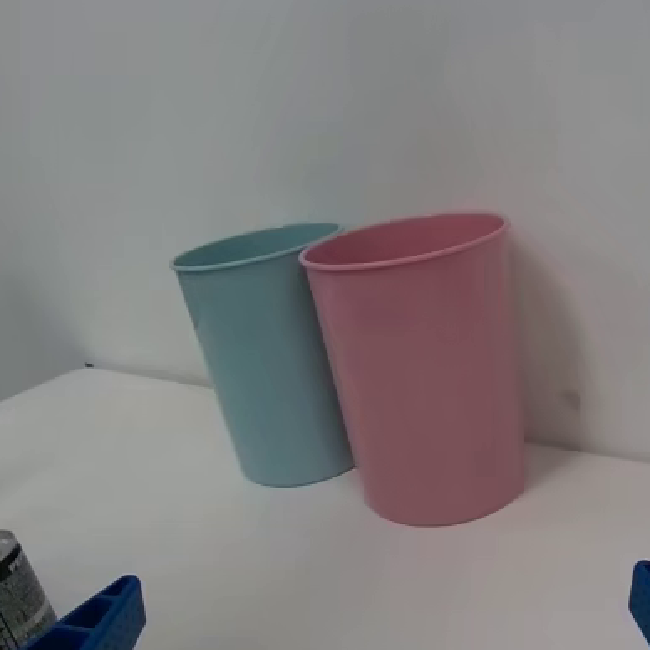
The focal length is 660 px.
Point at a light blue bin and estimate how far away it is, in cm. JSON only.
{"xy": [255, 320], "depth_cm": 56.5}
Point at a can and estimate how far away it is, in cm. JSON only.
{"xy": [17, 607], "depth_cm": 42.6}
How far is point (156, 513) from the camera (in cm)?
64.1
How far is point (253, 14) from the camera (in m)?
0.625
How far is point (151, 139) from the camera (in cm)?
79.7
